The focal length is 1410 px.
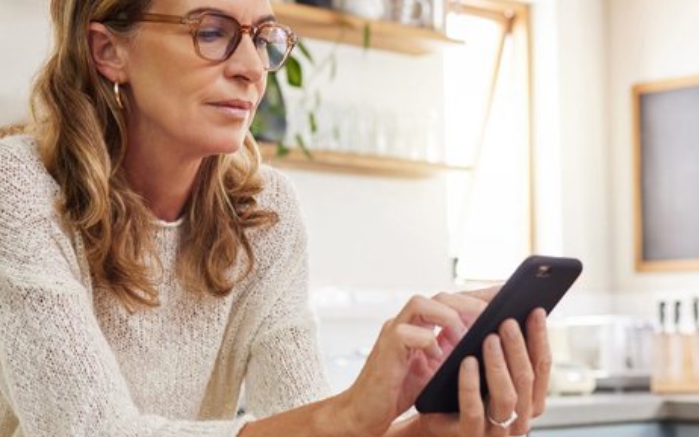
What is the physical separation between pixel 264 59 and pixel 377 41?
2555 mm

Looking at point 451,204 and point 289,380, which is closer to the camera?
point 289,380

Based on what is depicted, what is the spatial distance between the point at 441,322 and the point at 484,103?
3789 millimetres

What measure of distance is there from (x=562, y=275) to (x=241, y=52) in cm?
65

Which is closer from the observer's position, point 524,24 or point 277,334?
point 277,334

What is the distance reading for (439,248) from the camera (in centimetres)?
450

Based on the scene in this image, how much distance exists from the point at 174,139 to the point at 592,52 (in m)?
3.64

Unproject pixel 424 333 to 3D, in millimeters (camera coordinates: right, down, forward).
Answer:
(68, 105, 1282)

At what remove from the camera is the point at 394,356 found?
1.31 meters

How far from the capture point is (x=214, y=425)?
137 cm

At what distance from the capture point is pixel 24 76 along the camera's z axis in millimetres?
3462

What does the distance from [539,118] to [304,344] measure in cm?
346

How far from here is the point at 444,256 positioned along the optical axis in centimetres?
452

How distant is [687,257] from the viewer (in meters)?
4.94

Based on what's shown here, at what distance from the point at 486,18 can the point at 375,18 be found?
0.99 meters

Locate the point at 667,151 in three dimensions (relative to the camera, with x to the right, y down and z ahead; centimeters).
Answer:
(113, -24, 504)

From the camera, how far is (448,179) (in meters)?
4.73

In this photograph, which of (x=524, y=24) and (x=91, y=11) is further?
(x=524, y=24)

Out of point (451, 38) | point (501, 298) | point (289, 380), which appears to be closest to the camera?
point (501, 298)

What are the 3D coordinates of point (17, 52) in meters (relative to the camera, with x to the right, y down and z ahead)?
(-0.81, -0.41, 3.45)

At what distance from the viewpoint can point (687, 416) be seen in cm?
402

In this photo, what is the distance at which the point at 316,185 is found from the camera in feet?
13.5

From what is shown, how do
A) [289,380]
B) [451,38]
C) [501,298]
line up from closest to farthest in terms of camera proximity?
1. [501,298]
2. [289,380]
3. [451,38]
